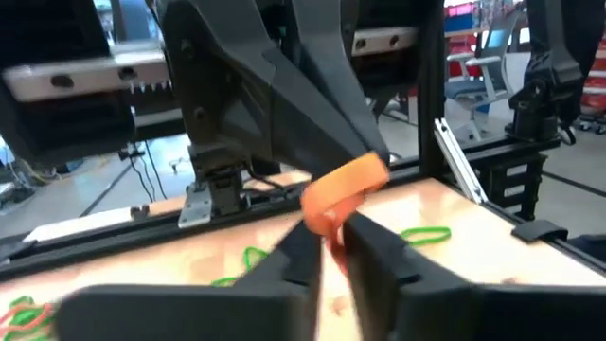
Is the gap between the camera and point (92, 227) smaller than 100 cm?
Yes

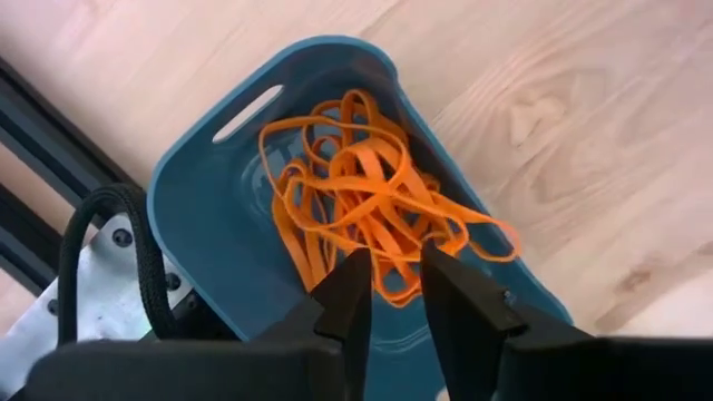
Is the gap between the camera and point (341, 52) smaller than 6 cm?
No

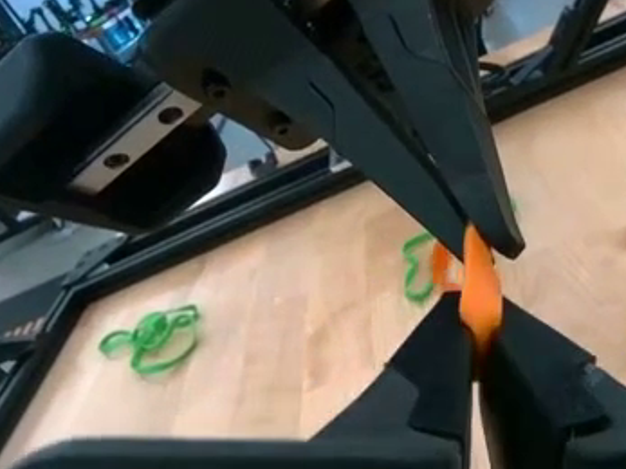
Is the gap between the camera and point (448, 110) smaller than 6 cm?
No

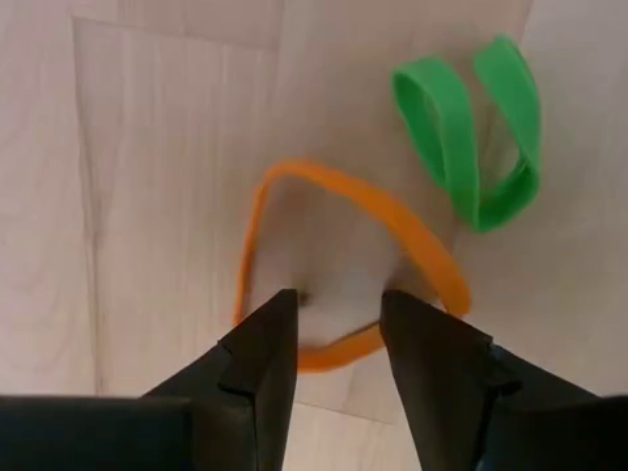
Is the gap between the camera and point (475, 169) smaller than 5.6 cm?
No

